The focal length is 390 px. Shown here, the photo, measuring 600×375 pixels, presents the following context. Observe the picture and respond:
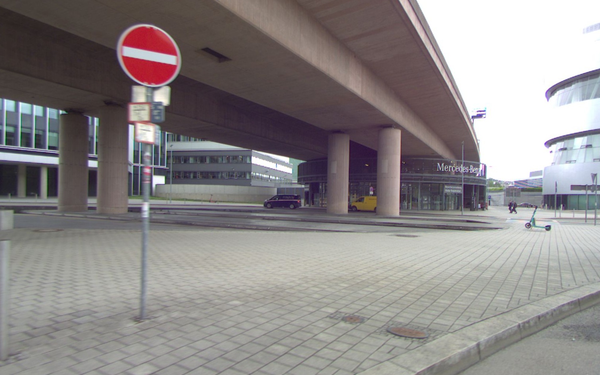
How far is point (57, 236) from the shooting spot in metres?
9.38

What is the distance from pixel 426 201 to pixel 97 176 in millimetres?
54774

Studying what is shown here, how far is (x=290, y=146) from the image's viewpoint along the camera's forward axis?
5091cm

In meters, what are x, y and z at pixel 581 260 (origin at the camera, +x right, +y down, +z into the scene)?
(6.36, 1.60, 8.97)

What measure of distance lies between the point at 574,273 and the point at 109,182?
26576 millimetres

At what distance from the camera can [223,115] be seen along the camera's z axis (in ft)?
121

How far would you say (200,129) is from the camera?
126ft

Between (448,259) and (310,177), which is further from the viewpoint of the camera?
(310,177)

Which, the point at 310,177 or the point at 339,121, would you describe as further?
the point at 310,177

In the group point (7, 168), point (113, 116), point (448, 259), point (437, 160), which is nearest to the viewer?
point (448, 259)

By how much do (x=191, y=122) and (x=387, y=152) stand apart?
17.5 m

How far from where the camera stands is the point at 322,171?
200ft

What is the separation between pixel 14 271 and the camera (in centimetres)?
556

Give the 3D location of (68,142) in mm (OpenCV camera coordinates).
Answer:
(-17219, -3198, 29056)

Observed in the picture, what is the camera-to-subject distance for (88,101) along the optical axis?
92.0 feet

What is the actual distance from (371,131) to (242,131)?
1289 centimetres

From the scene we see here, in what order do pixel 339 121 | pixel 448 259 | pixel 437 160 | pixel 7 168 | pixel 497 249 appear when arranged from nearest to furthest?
pixel 448 259, pixel 497 249, pixel 339 121, pixel 7 168, pixel 437 160

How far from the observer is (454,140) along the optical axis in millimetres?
60359

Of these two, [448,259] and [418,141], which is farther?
[418,141]

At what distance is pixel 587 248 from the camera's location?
11.3m

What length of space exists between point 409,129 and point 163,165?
55454mm

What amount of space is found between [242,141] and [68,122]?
20.3 m

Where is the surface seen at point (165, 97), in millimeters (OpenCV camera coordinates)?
(-1384, -894, 4058)
